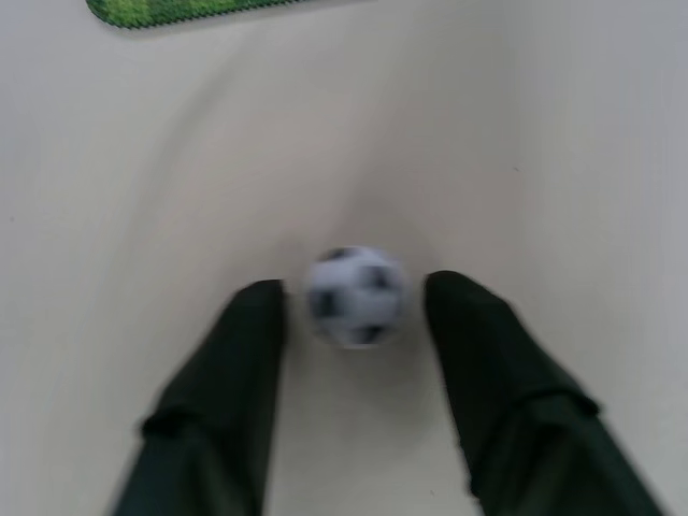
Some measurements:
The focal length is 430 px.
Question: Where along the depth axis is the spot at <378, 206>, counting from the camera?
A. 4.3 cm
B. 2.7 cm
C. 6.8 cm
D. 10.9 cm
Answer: D

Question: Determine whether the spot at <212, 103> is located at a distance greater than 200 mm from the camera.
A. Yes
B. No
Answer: B

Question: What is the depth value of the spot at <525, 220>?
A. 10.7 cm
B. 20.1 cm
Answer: A

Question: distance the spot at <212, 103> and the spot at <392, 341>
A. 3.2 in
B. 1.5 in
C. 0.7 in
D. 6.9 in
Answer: A

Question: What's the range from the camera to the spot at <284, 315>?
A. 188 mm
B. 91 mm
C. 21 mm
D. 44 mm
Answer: B

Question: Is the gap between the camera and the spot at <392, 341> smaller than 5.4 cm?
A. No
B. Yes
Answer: A

